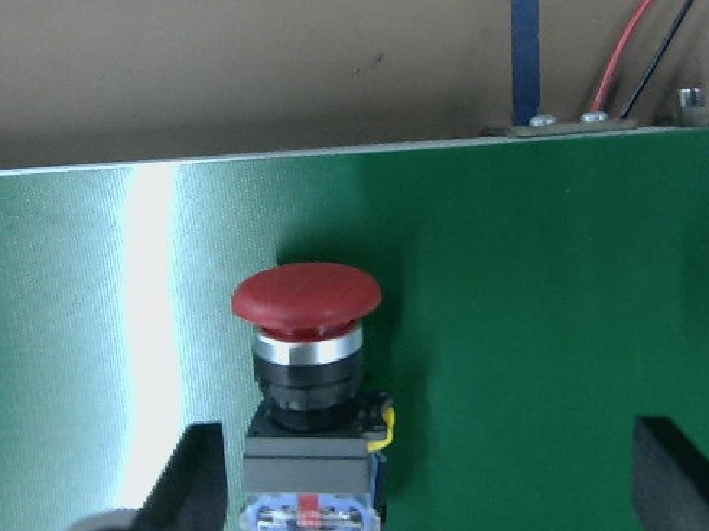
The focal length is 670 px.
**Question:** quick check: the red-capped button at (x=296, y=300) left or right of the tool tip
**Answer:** Left.

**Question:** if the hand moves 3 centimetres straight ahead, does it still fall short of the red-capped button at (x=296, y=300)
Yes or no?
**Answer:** No.

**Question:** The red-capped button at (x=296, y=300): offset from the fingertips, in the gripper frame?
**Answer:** Left by 3.2 centimetres, then up by 2.9 centimetres, then forward by 1.5 centimetres.

